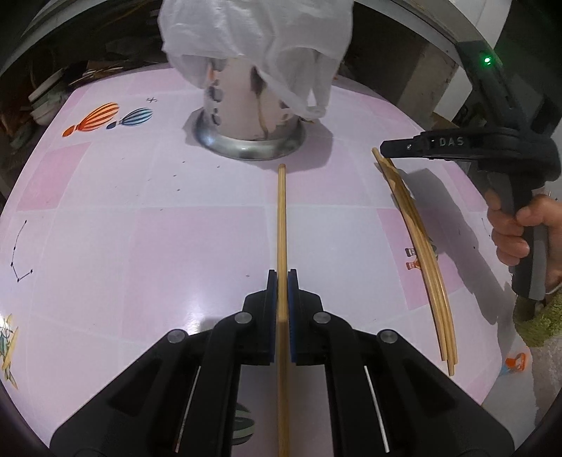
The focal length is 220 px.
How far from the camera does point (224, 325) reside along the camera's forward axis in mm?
74

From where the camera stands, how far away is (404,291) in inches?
5.76

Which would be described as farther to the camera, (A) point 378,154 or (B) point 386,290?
(A) point 378,154

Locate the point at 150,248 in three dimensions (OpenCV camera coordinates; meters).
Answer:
(-0.088, 0.016, 0.124)

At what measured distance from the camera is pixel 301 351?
0.216ft

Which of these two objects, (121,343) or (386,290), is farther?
(386,290)

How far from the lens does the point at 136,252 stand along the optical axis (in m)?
0.120

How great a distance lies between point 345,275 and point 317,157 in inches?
4.70

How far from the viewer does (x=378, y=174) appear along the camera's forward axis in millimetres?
216

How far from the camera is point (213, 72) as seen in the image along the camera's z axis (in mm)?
130

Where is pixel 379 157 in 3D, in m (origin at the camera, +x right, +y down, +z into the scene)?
(0.114, -0.077, 0.229)

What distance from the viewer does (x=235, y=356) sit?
0.200ft

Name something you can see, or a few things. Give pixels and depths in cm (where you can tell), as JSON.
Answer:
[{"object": "white plastic bag", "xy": [253, 39], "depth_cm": 9.1}, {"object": "green fuzzy cloth", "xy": [541, 323]}, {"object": "metal utensil holder", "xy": [249, 141], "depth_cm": 18.0}, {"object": "pink table", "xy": [141, 246], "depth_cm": 12.2}, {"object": "single wooden chopstick", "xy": [282, 218], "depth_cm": 15.6}]

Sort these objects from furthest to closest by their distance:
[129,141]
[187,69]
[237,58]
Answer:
[129,141] → [187,69] → [237,58]

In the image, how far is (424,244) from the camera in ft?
0.558

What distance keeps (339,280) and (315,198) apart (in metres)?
0.070

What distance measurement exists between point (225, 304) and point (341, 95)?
1.191 feet

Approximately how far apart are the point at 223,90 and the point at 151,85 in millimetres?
202
